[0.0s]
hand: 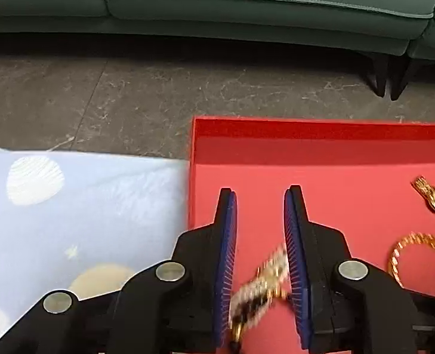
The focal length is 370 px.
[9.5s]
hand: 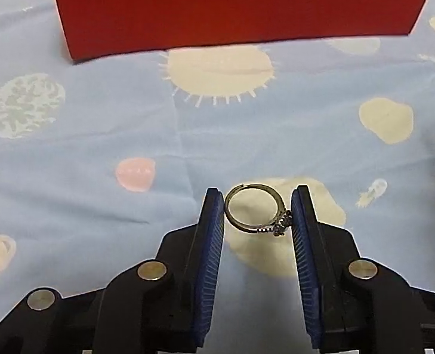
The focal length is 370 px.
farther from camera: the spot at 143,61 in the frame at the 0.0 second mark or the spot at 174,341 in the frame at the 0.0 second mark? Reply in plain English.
The spot at 143,61 in the frame at the 0.0 second mark is more distant.
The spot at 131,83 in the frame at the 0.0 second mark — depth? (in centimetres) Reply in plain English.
The depth is 90.9 cm.
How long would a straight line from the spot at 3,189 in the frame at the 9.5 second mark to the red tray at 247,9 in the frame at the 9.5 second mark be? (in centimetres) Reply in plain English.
Around 16.5 cm.
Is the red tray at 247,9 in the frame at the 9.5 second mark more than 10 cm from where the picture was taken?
yes
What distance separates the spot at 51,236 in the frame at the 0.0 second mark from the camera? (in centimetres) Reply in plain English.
About 23.5 cm from the camera.
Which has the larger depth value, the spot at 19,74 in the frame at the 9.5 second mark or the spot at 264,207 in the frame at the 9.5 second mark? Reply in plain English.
It's the spot at 19,74 in the frame at the 9.5 second mark.
